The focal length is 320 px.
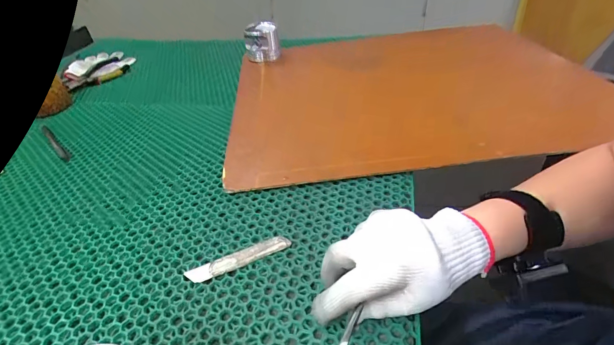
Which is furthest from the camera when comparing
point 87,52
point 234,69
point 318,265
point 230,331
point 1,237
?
point 87,52

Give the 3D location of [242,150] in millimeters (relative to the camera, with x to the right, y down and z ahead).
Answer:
(-92, -30, 446)

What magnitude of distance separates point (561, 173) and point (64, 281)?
505 millimetres

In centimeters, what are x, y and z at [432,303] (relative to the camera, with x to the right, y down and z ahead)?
(10.0, 10.4, 25.2)

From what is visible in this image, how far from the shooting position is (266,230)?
34.8 cm

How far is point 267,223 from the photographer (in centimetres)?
35.6

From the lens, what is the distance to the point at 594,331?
0.279 metres

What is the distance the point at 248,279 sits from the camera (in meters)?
0.304

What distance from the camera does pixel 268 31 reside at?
0.670 m

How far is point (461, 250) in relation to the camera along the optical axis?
0.258 metres

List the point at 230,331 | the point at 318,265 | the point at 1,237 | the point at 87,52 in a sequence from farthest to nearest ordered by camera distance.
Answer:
the point at 87,52 → the point at 1,237 → the point at 318,265 → the point at 230,331

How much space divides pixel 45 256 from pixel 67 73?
52.7 centimetres

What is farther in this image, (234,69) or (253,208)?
(234,69)

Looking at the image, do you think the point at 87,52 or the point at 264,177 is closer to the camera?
the point at 264,177

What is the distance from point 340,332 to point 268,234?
0.411ft

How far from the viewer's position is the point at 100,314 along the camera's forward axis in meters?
0.288

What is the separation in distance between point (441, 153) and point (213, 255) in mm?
623

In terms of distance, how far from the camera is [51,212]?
39.4cm

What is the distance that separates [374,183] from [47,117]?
60.6 centimetres

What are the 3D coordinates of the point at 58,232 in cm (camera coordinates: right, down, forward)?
(-28.9, 7.0, 36.8)

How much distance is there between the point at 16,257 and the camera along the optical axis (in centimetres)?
34.5

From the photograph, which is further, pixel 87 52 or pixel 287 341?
pixel 87 52

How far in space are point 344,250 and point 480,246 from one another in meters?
0.114
